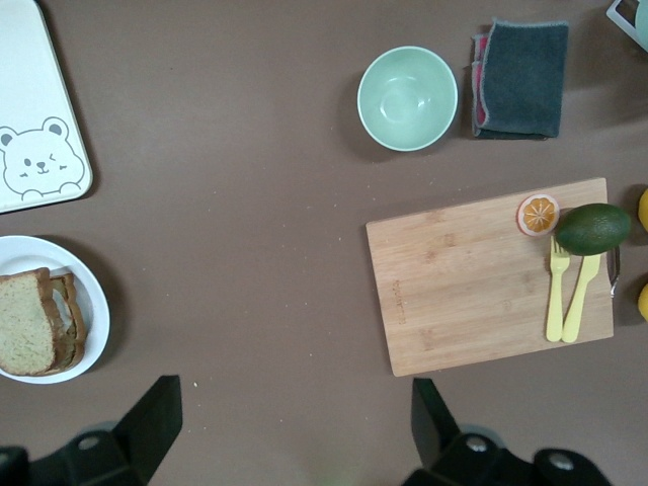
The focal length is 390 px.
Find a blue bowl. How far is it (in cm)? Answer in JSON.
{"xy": [408, 86], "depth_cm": 49.6}
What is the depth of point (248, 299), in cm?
58.1
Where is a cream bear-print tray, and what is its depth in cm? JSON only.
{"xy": [44, 159], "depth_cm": 53.8}
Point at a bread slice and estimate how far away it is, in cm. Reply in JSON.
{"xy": [42, 343], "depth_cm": 52.5}
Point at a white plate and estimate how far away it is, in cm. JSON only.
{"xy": [23, 253], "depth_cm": 54.9}
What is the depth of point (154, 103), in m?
0.524
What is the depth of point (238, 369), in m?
0.606
